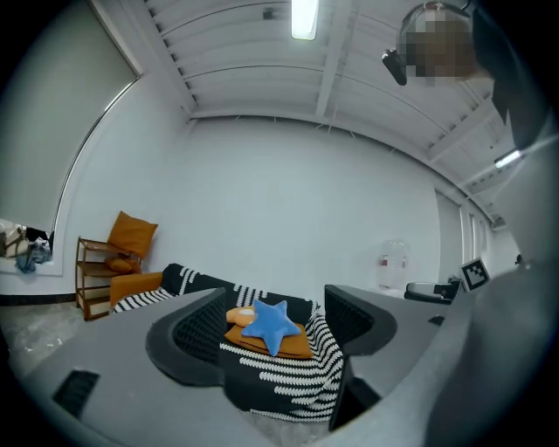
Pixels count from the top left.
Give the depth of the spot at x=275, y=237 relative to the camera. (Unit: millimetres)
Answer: Approx. 1241 mm.
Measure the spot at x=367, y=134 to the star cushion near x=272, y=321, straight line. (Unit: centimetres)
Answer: Approx. 227.0 cm.
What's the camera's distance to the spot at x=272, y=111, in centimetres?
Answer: Approx. 138.4 cm.
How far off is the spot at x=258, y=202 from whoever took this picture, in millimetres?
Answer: Approx. 1325 mm.
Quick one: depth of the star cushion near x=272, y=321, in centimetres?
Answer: Approx. 69.0 cm.
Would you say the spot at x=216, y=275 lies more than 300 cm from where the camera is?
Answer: No.
